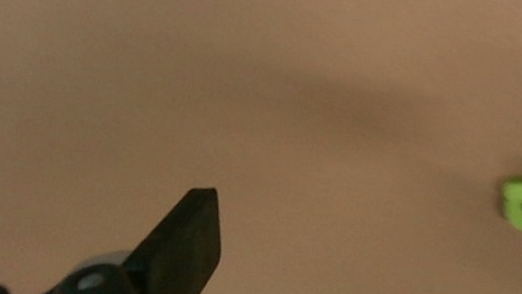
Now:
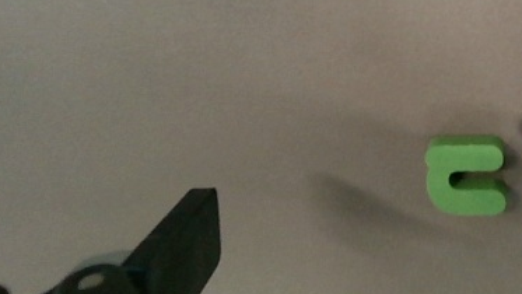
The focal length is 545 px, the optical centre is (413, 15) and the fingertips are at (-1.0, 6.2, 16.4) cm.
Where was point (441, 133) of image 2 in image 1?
[511, 175]
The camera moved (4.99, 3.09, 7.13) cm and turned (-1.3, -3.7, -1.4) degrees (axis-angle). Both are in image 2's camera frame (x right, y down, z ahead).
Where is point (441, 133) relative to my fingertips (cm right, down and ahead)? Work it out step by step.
In image 1: (511, 175)
Lens distortion: small
Corrected for the turn = (511, 175) rotated by (1.3, 3.7, 1.4) degrees = (543, 167)
Disparity in x = 543 - 441 = 102 px
Pixels from centre = 543 - 413 = 130 px
Depth = (focal length * move right - pixels from centre * move ahead) / disparity = (545 * 4.99 - 130 * 7.13) / 102 = (2719.55 - 926.9) / 102 = 1792.65 / 102 = 17.6 cm
Right of the camera = (x - centre x) * depth / focal length = (441 - 413) * 17.6 / 545 = 0.9 cm
Down from the camera = (y - centre y) * depth / focal length = (133 - 15) * 17.6 / 545 = 3.8 cm
Offset = (right, down, depth) - fingertips = (0.9, 3.8, 17.6) - (-1.0, 6.2, 16.4) = (1.9, -2.4, 1.2) cm
Is that point where the fingertips would close? no
